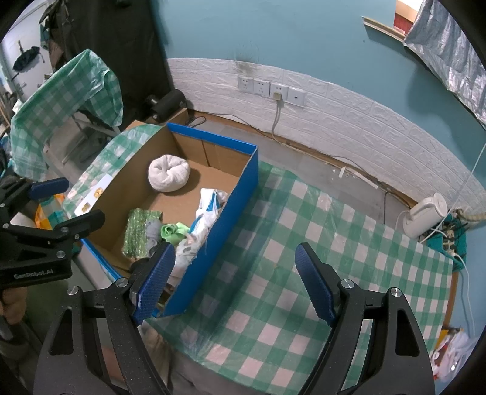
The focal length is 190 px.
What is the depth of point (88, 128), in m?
1.240
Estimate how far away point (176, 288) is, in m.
0.201
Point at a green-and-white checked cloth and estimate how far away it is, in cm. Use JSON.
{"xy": [252, 325], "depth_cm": 25.4}
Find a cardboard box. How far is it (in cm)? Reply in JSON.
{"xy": [225, 163], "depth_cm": 39.7}
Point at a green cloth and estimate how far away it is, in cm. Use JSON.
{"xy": [172, 233], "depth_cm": 32.0}
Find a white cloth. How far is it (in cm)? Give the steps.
Location: (169, 172)
Endpoints: (164, 192), (172, 155)
Size in pixels = √((172 − 164)² + (192 − 155)²) = 38 px
Physical size ≈ 8.1 cm
Depth = focal length × physical size / size in pixels = 190 × 8.1 / 38 = 40.5 cm
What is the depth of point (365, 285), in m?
0.274
